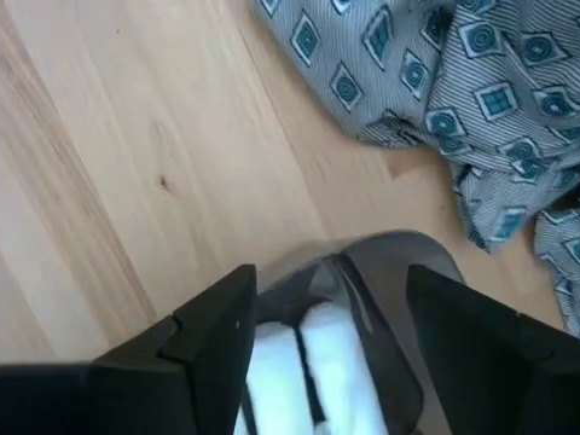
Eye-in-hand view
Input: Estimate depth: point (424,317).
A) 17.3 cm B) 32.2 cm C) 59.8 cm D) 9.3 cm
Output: D
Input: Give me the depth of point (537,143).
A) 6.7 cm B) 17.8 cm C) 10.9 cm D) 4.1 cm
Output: B
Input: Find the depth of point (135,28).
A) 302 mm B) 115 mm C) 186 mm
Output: C
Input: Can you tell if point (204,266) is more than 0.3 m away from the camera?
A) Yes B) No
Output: B
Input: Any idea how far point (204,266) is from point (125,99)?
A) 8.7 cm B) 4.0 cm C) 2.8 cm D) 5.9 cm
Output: A
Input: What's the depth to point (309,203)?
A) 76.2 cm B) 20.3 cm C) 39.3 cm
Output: B
